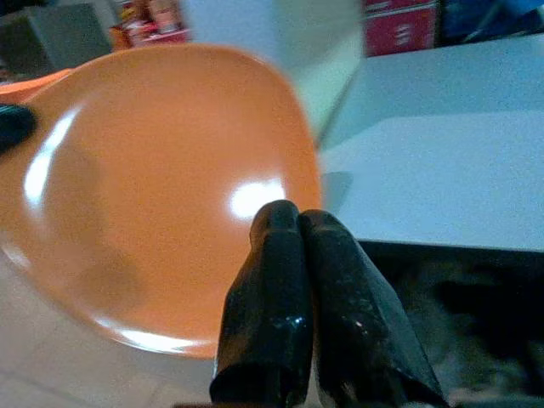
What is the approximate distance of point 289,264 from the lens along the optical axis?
0.216 ft

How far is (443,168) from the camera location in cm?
35.4

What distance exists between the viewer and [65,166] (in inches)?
8.42

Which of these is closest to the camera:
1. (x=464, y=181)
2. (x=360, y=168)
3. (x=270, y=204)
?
(x=270, y=204)

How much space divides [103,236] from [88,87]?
0.322 feet

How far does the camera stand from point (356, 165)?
397 millimetres

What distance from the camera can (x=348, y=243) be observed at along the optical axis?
0.072m

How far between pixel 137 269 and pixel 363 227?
0.605ft

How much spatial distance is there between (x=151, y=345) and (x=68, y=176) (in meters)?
0.118

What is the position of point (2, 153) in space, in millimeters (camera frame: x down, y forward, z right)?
(-26, 190, -150)

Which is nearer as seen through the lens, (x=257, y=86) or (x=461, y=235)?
(x=257, y=86)

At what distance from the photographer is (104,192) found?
21.2cm

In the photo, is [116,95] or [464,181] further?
[464,181]

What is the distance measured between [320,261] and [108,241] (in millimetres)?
174

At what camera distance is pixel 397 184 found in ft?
1.144

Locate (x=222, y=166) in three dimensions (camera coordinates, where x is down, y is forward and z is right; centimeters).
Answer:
(-2.1, 21.3, -3.1)

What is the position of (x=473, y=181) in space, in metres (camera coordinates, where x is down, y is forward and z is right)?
(-0.017, 0.322, 0.190)

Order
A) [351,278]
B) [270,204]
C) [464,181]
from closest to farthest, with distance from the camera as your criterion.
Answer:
[351,278], [270,204], [464,181]

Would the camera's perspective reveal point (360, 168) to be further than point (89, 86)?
Yes

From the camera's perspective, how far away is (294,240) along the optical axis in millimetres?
73

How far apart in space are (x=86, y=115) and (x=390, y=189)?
10.69 inches

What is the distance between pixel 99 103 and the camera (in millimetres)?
224

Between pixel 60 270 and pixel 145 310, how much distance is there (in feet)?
0.178
